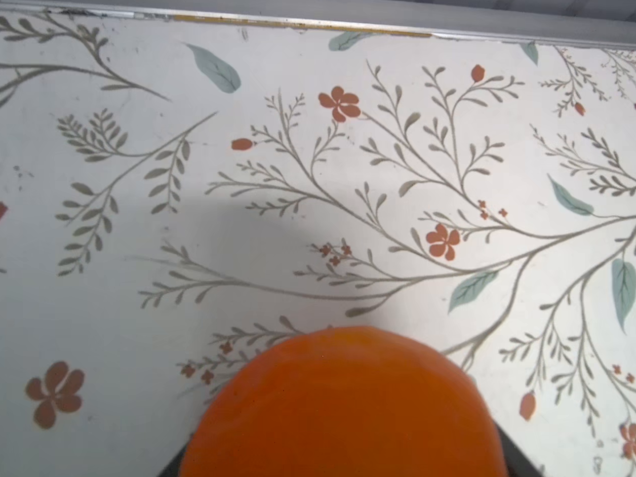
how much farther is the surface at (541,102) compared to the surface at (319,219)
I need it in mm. Just about 32 millimeters.
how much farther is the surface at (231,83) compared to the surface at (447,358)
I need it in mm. Just about 25 millimeters.
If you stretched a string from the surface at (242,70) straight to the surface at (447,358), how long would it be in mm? Just about 145 millimeters.
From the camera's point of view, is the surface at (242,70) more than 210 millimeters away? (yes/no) no
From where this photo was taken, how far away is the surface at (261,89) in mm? 156 millimeters from the camera.
